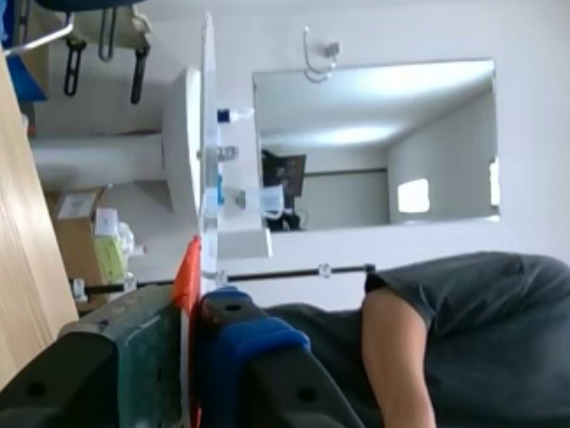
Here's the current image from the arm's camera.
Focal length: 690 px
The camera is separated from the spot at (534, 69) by 95.7in.
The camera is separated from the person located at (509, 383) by 42.1in.
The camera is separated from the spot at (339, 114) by 105.7in.
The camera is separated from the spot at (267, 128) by 107.1in.
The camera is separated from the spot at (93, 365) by 3.3in.
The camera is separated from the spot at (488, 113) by 97.2in.
